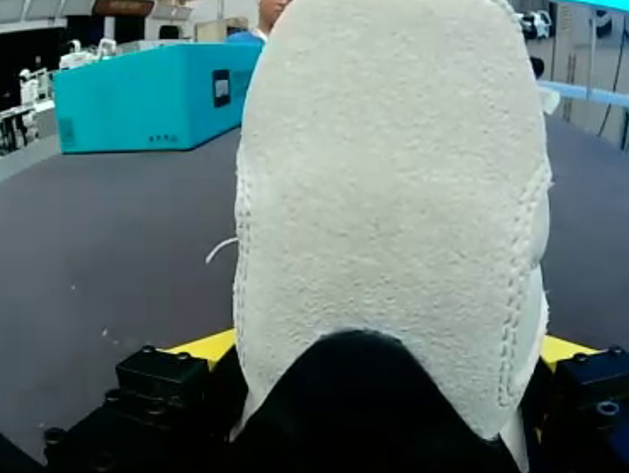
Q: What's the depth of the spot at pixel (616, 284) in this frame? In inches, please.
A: 6 inches
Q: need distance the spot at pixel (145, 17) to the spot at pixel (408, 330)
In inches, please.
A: 316 inches
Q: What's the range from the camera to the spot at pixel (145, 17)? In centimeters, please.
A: 578 centimeters
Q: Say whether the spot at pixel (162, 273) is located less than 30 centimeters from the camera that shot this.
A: yep
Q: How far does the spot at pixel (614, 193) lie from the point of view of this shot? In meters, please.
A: 0.26 meters
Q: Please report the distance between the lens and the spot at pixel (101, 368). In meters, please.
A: 0.13 meters
